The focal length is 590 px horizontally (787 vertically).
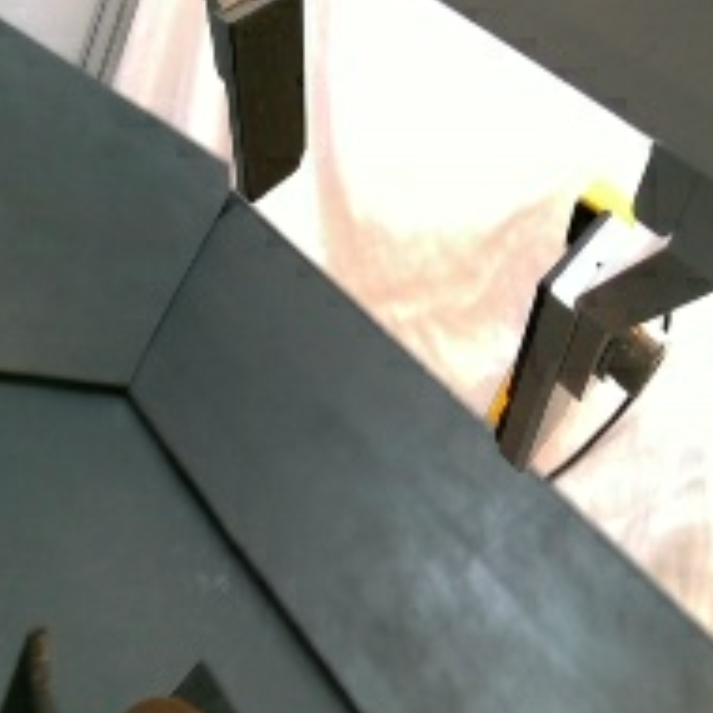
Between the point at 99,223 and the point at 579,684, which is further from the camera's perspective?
the point at 99,223

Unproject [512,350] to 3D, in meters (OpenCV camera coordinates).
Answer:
(0.154, -0.004, 0.586)

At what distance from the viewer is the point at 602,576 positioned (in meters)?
0.418

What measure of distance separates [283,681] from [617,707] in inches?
8.49

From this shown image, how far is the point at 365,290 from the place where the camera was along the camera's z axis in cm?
66.1

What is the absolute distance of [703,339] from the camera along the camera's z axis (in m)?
0.479

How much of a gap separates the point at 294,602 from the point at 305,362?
0.562ft

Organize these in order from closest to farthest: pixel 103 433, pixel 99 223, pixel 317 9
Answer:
1. pixel 103 433
2. pixel 99 223
3. pixel 317 9

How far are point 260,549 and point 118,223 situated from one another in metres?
0.257

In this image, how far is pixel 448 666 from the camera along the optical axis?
38.3 centimetres

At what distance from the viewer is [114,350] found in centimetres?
50.2

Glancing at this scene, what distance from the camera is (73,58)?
0.925m

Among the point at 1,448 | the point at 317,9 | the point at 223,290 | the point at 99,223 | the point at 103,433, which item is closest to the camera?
the point at 1,448

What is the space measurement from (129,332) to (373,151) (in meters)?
0.304

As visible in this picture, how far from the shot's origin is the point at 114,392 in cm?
50.8

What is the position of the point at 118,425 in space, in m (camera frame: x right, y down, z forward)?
(-0.194, 0.043, 0.472)

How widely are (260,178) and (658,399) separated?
1.466ft

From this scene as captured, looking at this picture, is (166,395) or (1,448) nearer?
(1,448)

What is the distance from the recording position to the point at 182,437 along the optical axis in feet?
1.584

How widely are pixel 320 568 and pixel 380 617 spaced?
0.051m

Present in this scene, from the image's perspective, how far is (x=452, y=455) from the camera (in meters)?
0.472

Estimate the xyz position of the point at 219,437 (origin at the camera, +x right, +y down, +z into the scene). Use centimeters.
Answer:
(-11.3, 5.0, 48.1)

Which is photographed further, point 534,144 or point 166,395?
point 534,144
